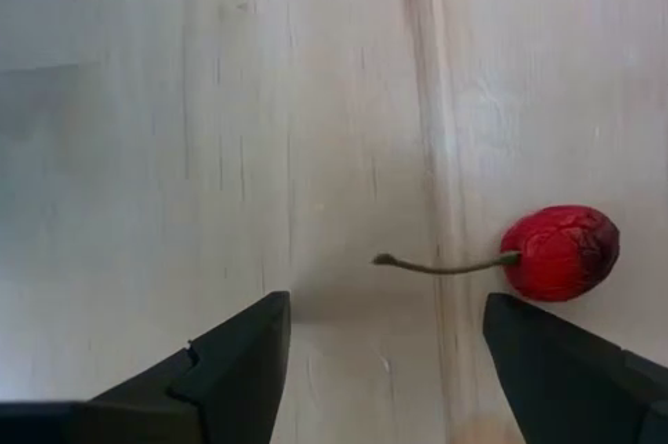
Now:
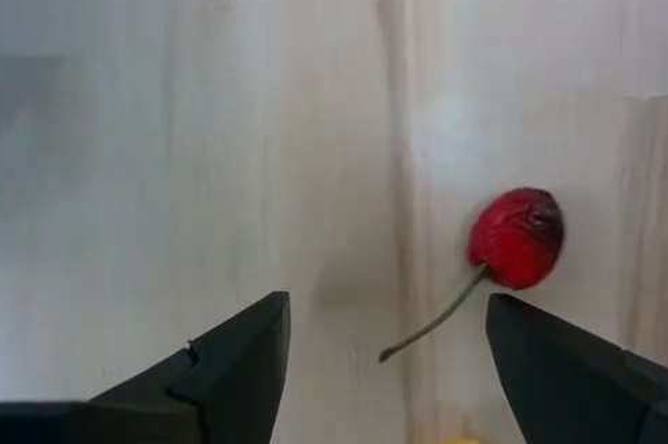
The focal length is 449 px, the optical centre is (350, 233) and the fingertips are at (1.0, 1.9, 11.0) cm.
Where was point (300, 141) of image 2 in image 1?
[324, 142]
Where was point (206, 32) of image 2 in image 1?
[223, 31]
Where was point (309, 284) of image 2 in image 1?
[336, 289]
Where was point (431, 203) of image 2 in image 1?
[466, 203]
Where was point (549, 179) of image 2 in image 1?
[593, 175]
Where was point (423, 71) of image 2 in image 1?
[455, 63]
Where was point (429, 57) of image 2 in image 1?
[462, 48]
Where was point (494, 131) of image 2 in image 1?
[533, 125]
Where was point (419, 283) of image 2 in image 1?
[456, 288]
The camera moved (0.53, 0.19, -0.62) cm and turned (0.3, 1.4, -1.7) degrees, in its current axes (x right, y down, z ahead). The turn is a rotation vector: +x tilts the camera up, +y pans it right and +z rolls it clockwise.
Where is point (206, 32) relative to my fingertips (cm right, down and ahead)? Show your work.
Match in image 1: (223, 31)
Lens distortion: small, but the shift is too small to rely on once the turn is undone
Depth ≈ 11.7 cm
Right of the camera = (x − centre x) × depth ÷ focal length = (206 − 350) × 11.7 ÷ 449 = -3.8 cm
Down from the camera = (y − centre y) × depth ÷ focal length = (32 − 233) × 11.7 ÷ 449 = -5.2 cm
From the fingertips = (right, down, depth) − fingertips = (-3.8, -5.2, 11.7) − (1.0, 1.9, 11.0) = (-4.8, -7.1, 0.7) cm
Between the fingers? no
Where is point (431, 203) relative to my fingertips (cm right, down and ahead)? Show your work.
Match in image 1: (466, 203)
Lens distortion: small
With the camera's turn undone = (466, 203) rotated by (-0.3, -1.4, 1.7) degrees = (455, 209)
Parallax in x = 455 − 431 = 24 px
Pixels from centre = 455 − 350 = 105 px
Depth = (focal length × move right − pixels from centre × move ahead) ÷ parallax = (449 × 0.53 − 105 × (-0.62)) ÷ 24 = (237.97 − (-65.1)) ÷ 24 = 303.07 ÷ 24 = 12.6 cm
Right of the camera = (x − centre x) × depth ÷ focal length = (431 − 350) × 12.6 ÷ 449 = 2.3 cm
Down from the camera = (y − centre y) × depth ÷ focal length = (203 − 233) × 12.6 ÷ 449 = -0.8 cm
From the fingertips = (right, down, depth) − fingertips = (2.3, -0.8, 12.6) − (1.0, 1.9, 11.0) = (1.3, -2.7, 1.6) cm
Between the fingers? no
